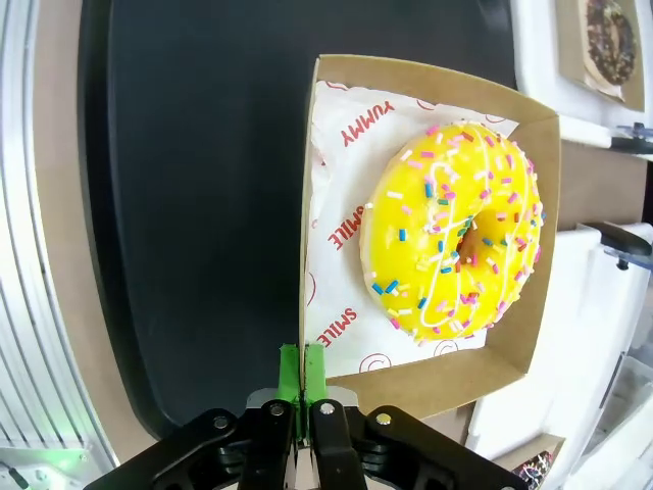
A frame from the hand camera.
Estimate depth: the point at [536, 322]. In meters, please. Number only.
0.159
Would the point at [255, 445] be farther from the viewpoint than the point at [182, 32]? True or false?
false
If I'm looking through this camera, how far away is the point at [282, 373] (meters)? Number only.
0.119
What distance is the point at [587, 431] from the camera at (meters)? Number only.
0.426
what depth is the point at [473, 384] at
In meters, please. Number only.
0.163
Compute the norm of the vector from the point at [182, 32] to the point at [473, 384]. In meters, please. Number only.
0.233
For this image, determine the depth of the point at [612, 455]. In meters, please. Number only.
0.637
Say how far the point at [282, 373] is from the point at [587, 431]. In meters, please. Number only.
0.575
